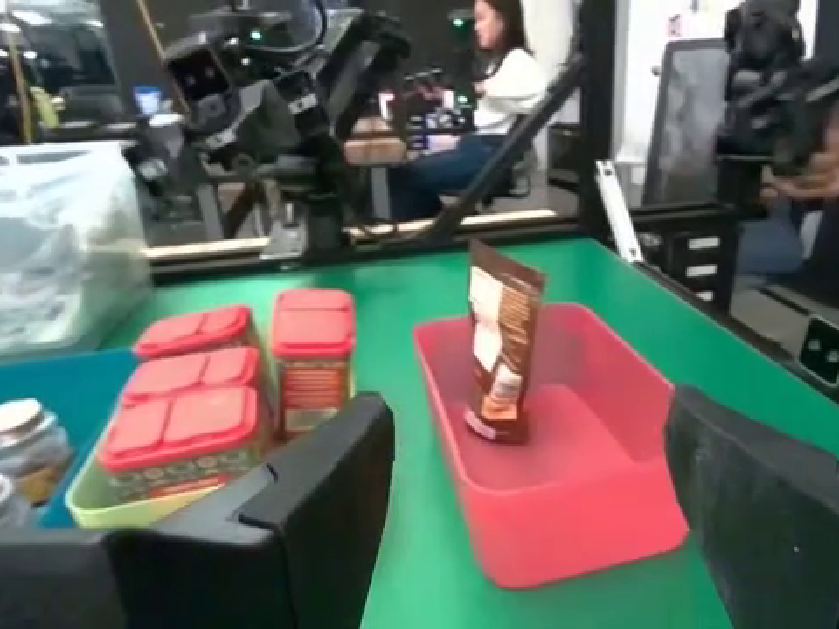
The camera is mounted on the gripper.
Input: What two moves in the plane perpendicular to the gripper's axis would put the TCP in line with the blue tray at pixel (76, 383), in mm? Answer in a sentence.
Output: The in-plane displacement from the gripper axis to the blue tray at pixel (76, 383) amounts to 273 mm left and 107 mm down.
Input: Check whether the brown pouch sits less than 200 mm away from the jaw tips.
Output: No
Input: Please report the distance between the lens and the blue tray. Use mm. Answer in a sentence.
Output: From the lens, the blue tray is about 368 mm away.
